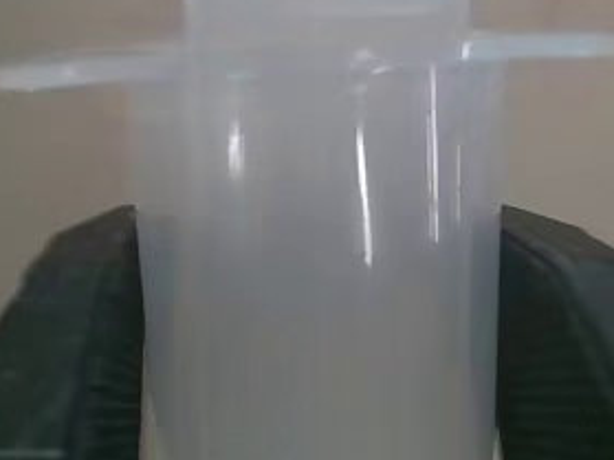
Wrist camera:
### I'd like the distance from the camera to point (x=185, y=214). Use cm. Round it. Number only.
8

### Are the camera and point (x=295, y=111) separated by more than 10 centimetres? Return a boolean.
false

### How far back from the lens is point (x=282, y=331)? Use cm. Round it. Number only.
8

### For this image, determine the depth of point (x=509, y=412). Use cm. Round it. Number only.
9

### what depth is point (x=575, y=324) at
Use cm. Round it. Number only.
7

